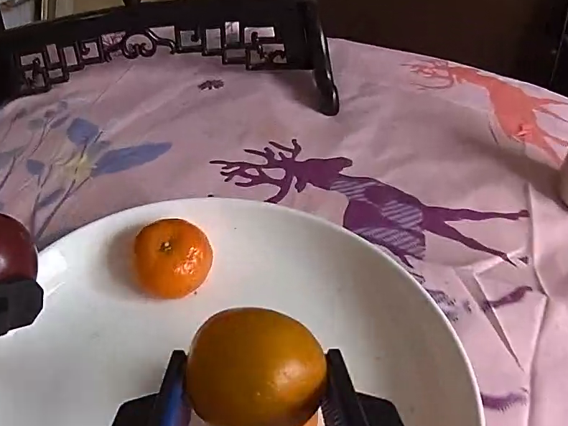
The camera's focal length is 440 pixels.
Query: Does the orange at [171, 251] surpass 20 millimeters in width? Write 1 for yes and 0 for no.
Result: 1
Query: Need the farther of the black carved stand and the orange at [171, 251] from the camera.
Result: the black carved stand
